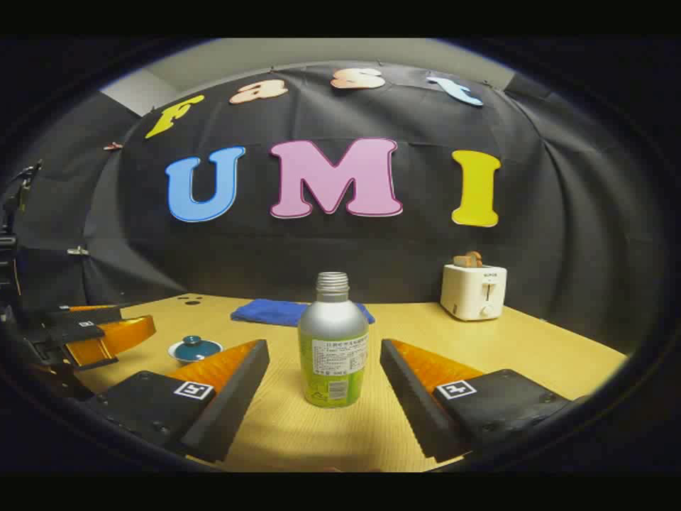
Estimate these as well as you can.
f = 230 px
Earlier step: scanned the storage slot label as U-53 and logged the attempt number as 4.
**Checking: how far is the spot at <152, 150> from my camera right now? Reply in plain English.**
I'd say 59.4 cm.

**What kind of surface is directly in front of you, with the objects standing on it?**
A light wood-look table

**does the camera sit more than 90 cm from the white toaster near <473, 291>
Yes or no?**
no

**Is the teacup near <194, 348> nearer the camera than the bottle near <332, 341>, or is it the reverse? Reply in plain English.**
The bottle, I think.

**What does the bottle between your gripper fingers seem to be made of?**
Metal, probably aluminium

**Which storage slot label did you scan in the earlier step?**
The storage slot label I scanned was U-53.

**distance camera the spot at <271, 284>
Reply in plain English.**
That's 70.5 cm.

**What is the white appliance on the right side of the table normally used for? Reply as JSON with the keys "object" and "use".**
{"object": "toaster", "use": "toasting bread"}

